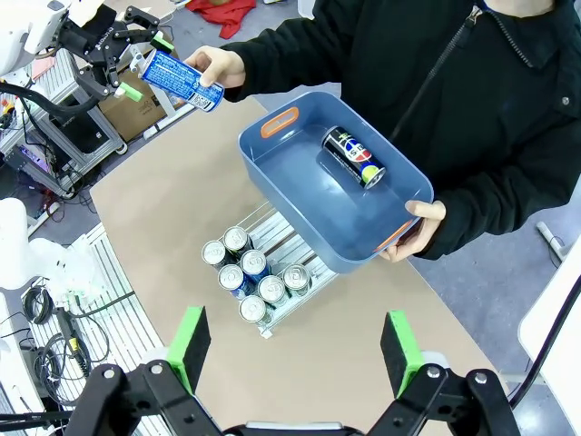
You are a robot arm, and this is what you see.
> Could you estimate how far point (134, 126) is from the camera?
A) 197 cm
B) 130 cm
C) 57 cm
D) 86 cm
A)
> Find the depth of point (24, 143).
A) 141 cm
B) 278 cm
A)
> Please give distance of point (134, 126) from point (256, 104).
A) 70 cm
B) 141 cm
B)
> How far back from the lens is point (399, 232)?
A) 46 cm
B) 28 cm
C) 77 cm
A)
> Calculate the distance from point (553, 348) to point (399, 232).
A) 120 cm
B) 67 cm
B)
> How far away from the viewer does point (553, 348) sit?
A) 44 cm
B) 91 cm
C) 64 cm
C)
